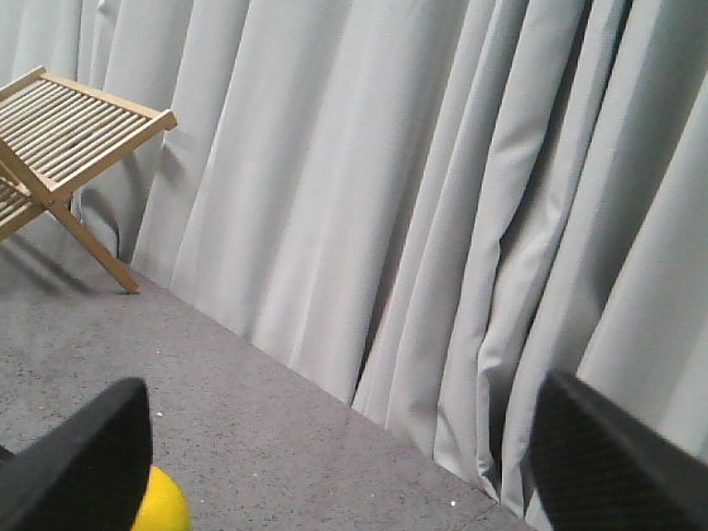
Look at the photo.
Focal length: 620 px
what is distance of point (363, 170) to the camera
Depth: 72.4 centimeters.
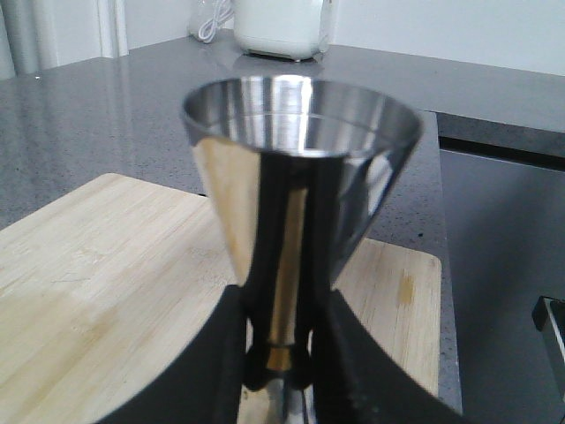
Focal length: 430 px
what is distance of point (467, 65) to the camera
Depth: 116.6 centimeters.
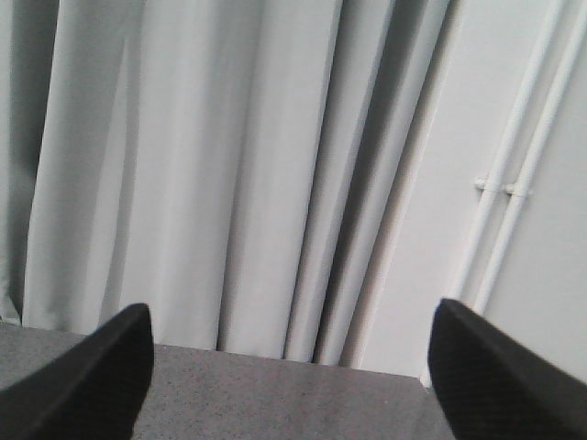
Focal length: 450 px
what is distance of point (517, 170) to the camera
Depth: 68.9 centimeters.
